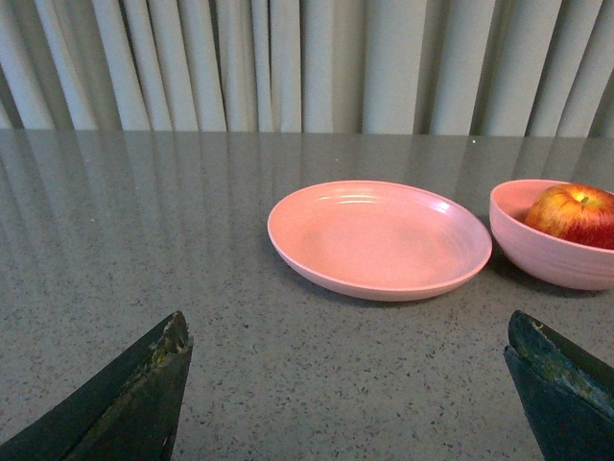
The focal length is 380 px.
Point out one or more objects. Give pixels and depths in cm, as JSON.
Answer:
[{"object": "bowl", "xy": [552, 257], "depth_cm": 27.4}, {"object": "plate", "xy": [379, 241], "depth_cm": 36.2}]

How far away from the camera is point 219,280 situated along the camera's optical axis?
1.024 ft

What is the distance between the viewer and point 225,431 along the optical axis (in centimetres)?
19.8

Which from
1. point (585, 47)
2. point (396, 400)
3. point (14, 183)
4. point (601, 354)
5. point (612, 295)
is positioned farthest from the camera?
point (585, 47)

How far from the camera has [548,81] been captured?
2.200 ft

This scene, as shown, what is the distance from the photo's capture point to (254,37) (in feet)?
2.072

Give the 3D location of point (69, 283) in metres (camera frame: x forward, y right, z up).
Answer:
(0.307, -0.192, -0.039)

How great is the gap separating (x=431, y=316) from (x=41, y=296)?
0.971 ft

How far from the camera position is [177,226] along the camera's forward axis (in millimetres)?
394

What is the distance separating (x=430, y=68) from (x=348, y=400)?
0.654 meters

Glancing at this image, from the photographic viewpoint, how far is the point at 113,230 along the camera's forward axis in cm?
38.5

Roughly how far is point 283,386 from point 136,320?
12.1 centimetres

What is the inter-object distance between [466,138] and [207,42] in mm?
490

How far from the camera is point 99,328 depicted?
0.262 meters

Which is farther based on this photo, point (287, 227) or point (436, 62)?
point (436, 62)

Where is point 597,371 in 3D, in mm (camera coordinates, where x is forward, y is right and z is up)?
(75, 57, -27)

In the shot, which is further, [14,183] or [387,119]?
[387,119]

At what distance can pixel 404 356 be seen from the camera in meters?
0.243
